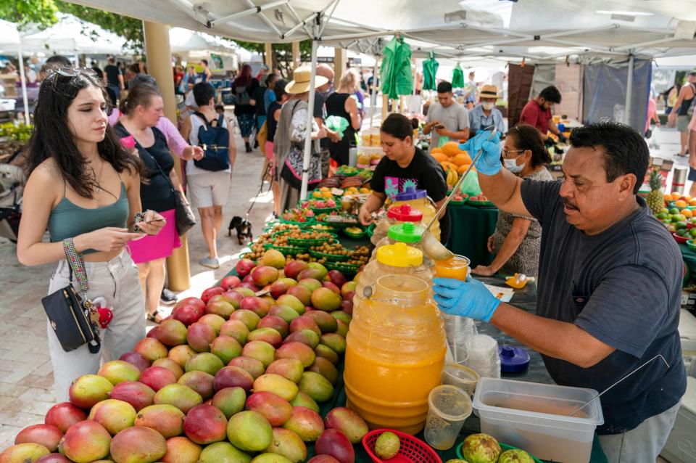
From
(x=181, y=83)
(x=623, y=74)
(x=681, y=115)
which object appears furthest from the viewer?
(x=181, y=83)

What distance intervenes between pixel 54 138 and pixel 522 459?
2.43 m

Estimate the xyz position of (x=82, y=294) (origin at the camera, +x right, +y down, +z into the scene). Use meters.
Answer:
(-1.36, 0.32, 2.48)

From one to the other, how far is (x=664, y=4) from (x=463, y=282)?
4310 mm

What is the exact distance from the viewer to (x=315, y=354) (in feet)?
6.83

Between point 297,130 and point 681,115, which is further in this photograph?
point 681,115

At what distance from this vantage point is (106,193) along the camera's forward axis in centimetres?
258

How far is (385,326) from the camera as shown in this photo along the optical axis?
1.68 m

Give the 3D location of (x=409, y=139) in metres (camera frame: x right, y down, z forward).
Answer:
(0.48, -0.71, 3.76)

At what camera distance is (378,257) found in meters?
1.78

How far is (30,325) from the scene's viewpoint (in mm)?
4734

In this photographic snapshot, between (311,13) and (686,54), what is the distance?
6.35 metres

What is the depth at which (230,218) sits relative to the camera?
8266 mm

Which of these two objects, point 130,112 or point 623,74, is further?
point 623,74

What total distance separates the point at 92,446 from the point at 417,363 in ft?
3.43

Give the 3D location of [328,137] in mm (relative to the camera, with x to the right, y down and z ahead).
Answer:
(-281, -1322, 6828)

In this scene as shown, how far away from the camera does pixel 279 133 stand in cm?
623

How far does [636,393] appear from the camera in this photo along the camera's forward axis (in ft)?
6.43

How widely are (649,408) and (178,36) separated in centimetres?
1819

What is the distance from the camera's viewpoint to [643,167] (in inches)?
71.9

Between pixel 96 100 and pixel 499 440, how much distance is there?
2378 mm

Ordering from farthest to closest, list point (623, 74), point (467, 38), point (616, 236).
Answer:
point (623, 74) → point (467, 38) → point (616, 236)

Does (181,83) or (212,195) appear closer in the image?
(212,195)
